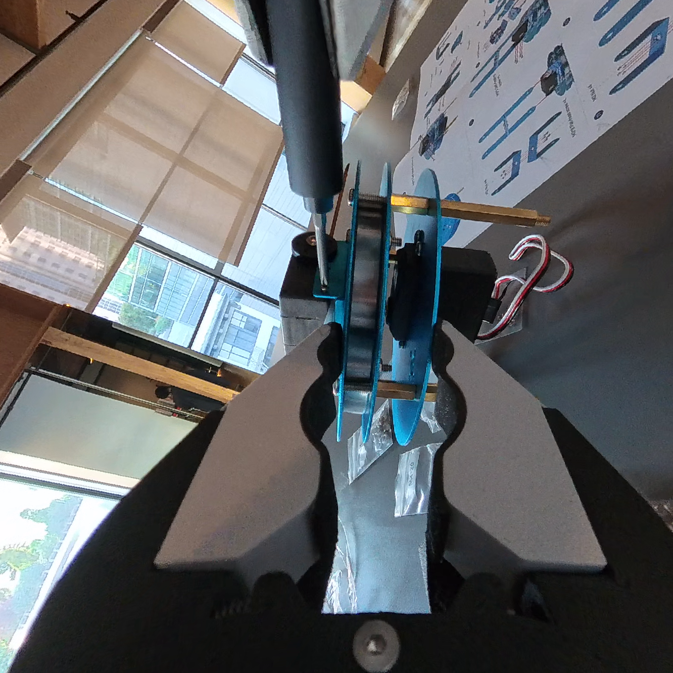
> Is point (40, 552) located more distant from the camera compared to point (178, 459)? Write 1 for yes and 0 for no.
1
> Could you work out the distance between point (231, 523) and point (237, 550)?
Approximately 6 mm.
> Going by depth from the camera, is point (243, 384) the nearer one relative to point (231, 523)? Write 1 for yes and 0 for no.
0
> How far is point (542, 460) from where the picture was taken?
Approximately 74 mm.
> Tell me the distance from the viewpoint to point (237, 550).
Approximately 65 mm.
